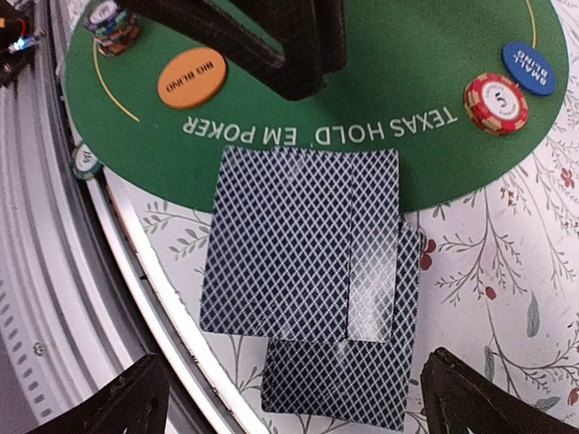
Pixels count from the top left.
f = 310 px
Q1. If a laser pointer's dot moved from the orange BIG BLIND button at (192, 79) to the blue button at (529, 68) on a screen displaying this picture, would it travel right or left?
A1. right

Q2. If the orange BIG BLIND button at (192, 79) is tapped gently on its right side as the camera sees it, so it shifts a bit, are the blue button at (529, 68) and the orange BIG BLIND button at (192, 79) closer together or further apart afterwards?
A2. further apart

